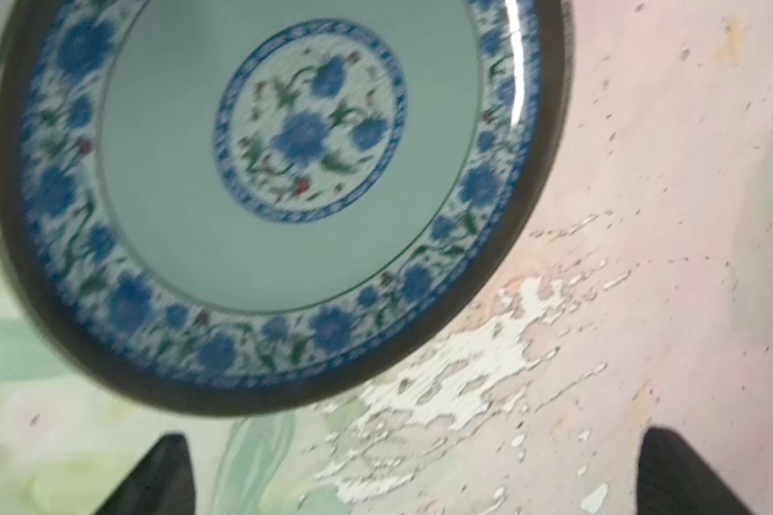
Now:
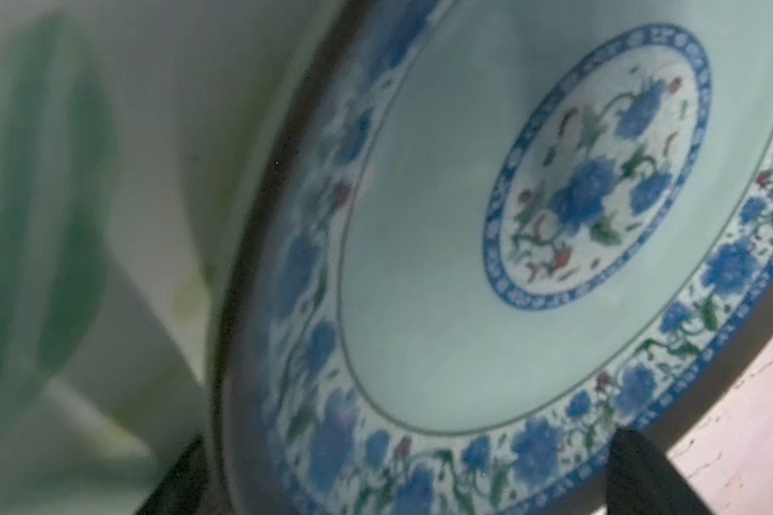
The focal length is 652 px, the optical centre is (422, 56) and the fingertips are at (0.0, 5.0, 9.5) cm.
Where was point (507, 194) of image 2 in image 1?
[228, 141]
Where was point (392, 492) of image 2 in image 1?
[195, 346]
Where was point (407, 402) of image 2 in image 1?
[199, 286]
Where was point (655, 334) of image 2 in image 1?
[427, 242]
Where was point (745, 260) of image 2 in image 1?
[490, 179]
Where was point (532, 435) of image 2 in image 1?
[326, 318]
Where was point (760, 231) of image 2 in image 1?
[497, 156]
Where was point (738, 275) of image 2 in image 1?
[488, 191]
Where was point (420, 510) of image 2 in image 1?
[223, 361]
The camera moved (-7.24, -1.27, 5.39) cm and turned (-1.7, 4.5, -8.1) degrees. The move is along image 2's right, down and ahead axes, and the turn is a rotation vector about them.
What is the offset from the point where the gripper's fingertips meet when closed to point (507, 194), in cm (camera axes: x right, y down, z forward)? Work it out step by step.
Same point in image 1: (228, 141)
Lens distortion: small
Corrected for the turn = (228, 141) rotated by (1.7, -4.5, 8.1) degrees = (163, 91)
Disparity in x = 163 - 507 = -344 px
Pixels from centre = 163 - 422 = -259 px
Depth = (focal length * move right - pixels from centre * move ahead) / disparity = (652 * (-7.24) - (-259) * 5.39) / (-344) = (-4720.48 - (-1396.01)) / (-344) = -3324.47 / (-344) = 9.7 cm
Right of the camera = (x - centre x) * depth / focal length = (507 - 422) * 9.7 / 652 = 1.3 cm
Down from the camera = (y - centre y) * depth / focal length = (194 - 56) * 9.7 / 652 = 2.1 cm
Offset = (right, down, depth) - fingertips = (1.3, 2.1, 9.7) - (0.0, 5.0, 9.5) = (1.3, -2.9, 0.2) cm
Between the fingers? no
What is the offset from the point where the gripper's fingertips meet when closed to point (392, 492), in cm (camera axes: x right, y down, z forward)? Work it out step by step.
Same point in image 1: (195, 346)
Lens distortion: small
Corrected for the turn = (195, 346) rotated by (1.7, -4.5, 8.1) degrees = (101, 293)
Disparity in x = 101 - 392 = -291 px
Pixels from centre = 101 - 422 = -321 px
Depth = (focal length * move right - pixels from centre * move ahead) / disparity = (652 * (-7.24) - (-321) * 5.39) / (-291) = (-4720.48 - (-1730.19)) / (-291) = -2990.29 / (-291) = 10.3 cm
Right of the camera ≈ -0.5 cm
Down from the camera ≈ 6.4 cm
Offset = (right, down, depth) - fingertips = (-0.5, 6.4, 10.3) - (0.0, 5.0, 9.5) = (-0.5, 1.4, 0.8) cm
Between the fingers? maybe
